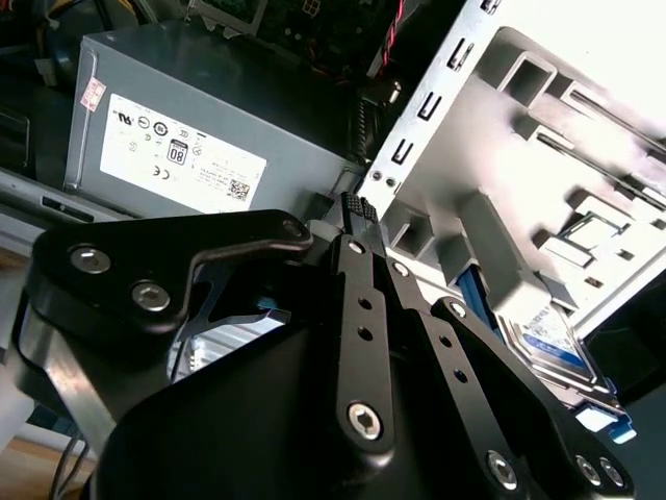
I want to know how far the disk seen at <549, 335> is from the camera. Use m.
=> roughly 0.332 m
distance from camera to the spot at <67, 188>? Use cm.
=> roughly 21.7 cm
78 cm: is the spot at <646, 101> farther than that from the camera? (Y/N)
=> N
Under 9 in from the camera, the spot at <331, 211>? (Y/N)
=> Y
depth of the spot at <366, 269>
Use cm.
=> roughly 11.6 cm
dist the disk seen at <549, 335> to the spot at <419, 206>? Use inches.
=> roughly 6.1 in
